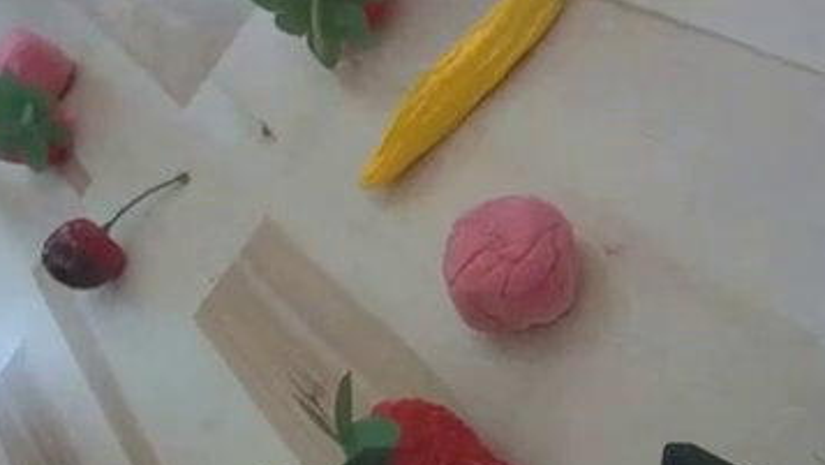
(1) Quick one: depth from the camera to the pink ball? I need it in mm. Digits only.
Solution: 144
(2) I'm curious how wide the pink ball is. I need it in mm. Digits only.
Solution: 28
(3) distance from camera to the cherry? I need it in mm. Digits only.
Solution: 242
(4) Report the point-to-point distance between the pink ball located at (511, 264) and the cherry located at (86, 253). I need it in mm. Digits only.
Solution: 164
